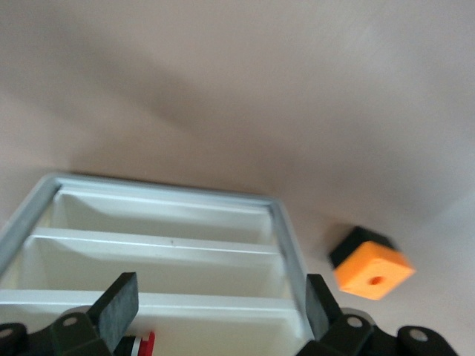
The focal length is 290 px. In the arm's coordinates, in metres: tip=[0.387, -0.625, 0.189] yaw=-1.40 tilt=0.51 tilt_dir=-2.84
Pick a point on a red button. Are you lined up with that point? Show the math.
Red button: at (148, 344)
Where the gripper would land: (217, 136)
Gap right in the picture ≈ -0.069 m
Gap up in the picture ≈ -0.109 m
Picture right, in the arm's axes = (cos(yaw), sin(yaw)) = (cos(-1.40), sin(-1.40)) = (0.170, -0.985)
Picture up, in the arm's axes = (-sin(yaw), cos(yaw)) = (0.985, 0.170)
Move = gap right × picture right + gap up × picture up = -0.069 × (0.170, -0.985) + (-0.109) × (0.985, 0.170) = (-0.119, 0.049) m
Target = tip + move = (0.387, -0.625) + (-0.119, 0.049) = (0.268, -0.576) m
Length of the move = √((-0.119)² + 0.049²) = 0.129 m
Lined up (within 0.02 m)? 0.129 ≥ 0.02, so no
